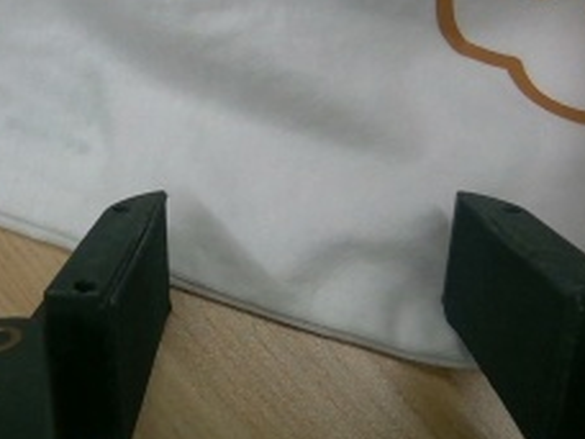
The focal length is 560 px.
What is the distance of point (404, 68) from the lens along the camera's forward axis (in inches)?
4.97

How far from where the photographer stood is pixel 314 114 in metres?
0.123

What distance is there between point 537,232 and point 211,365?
6.1cm

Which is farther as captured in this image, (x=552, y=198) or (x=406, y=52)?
(x=406, y=52)

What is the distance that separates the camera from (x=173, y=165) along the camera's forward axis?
0.119 m

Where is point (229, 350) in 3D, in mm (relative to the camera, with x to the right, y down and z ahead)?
(-12, 25, 106)

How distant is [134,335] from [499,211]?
0.185ft

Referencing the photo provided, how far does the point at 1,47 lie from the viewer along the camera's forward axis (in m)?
0.126

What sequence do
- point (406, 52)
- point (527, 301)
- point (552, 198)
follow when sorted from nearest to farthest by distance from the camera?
point (527, 301) → point (552, 198) → point (406, 52)

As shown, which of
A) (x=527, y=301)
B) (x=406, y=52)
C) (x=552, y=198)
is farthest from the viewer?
(x=406, y=52)

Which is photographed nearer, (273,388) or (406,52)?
(273,388)

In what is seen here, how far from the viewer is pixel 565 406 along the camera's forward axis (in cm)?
7.1

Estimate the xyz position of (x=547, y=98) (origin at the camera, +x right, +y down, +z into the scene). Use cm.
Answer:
(5.7, -2.7, 12.7)

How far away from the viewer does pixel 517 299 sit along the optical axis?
0.077 m

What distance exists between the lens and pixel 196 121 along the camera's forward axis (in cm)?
12.3

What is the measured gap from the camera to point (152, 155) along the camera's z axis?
11.9 centimetres

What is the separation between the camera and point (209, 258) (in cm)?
11.2

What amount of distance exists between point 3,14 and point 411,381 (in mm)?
123

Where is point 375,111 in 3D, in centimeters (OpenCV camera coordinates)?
(1.8, -2.4, 12.3)

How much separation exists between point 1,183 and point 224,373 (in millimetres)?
62

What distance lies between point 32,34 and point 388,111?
8.5 centimetres

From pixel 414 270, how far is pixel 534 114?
46 mm

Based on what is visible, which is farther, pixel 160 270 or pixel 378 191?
pixel 378 191
